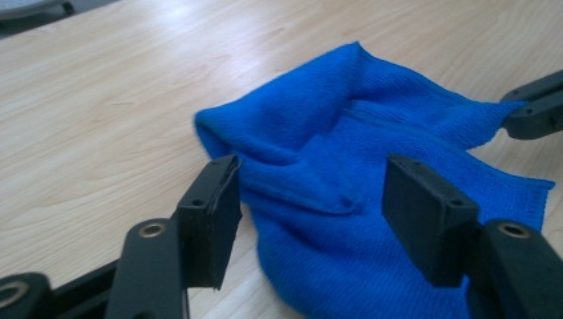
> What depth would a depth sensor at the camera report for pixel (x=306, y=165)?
~15.8 centimeters
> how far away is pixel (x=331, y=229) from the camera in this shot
~14.7 centimeters
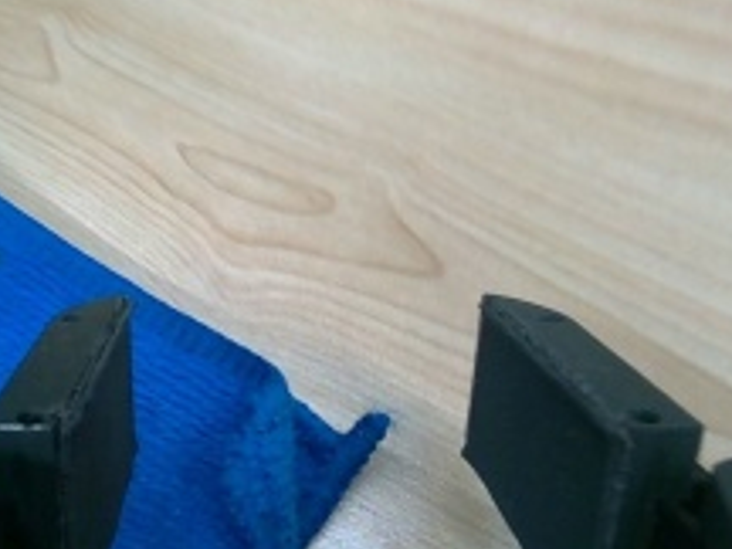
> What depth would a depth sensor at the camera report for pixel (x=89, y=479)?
~6.9 centimeters
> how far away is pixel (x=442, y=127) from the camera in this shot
~16.4 centimeters
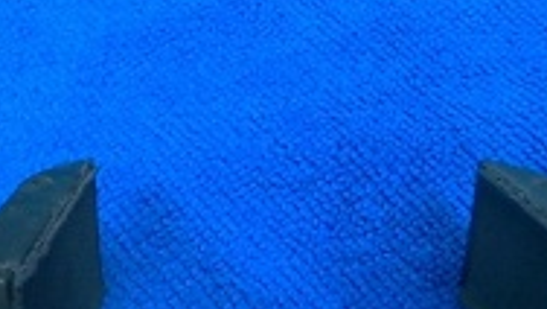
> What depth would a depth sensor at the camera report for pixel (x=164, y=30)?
~13.1 centimeters
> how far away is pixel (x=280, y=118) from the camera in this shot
~12.2 centimeters
